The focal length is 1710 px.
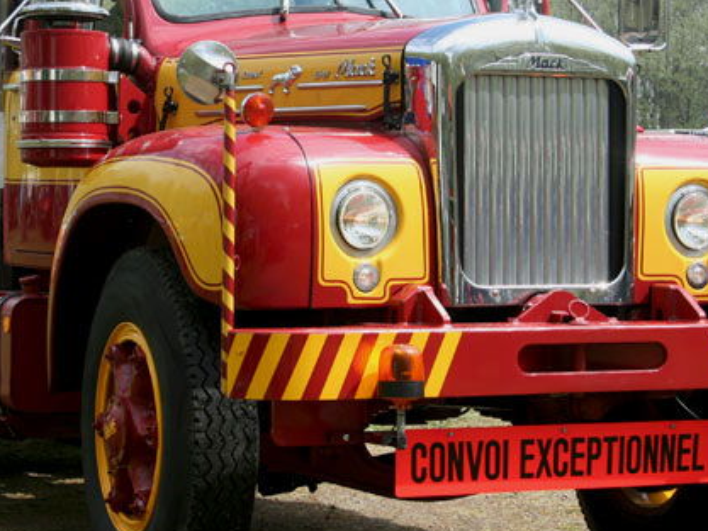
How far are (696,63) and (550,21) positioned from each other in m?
59.3

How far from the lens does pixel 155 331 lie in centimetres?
509

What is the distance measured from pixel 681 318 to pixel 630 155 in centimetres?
54

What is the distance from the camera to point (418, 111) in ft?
17.4

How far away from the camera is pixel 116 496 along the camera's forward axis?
17.7 ft

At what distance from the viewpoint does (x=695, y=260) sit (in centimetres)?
552

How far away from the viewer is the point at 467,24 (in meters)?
5.33

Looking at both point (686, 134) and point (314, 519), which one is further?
point (314, 519)

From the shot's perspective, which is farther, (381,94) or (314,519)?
(314,519)

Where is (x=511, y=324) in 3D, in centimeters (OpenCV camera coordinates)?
(45, 17, 496)

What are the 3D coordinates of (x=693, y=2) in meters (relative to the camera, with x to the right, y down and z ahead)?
(12.65, -9.81, 64.08)

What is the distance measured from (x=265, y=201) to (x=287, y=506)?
2.96 meters

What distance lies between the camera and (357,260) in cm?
495

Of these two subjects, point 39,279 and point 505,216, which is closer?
point 505,216

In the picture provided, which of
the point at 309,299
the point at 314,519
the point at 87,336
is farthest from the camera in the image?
the point at 314,519

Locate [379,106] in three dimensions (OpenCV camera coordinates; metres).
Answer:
(0.08, -0.51, 5.51)

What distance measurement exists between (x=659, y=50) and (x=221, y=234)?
248 centimetres

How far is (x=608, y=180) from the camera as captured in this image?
5456 millimetres

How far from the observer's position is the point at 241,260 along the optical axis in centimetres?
483

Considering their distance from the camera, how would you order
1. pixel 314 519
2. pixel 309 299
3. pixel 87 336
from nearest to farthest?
1. pixel 309 299
2. pixel 87 336
3. pixel 314 519

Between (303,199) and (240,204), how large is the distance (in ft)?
0.59

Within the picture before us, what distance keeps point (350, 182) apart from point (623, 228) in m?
1.00

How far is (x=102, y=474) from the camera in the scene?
5505 millimetres
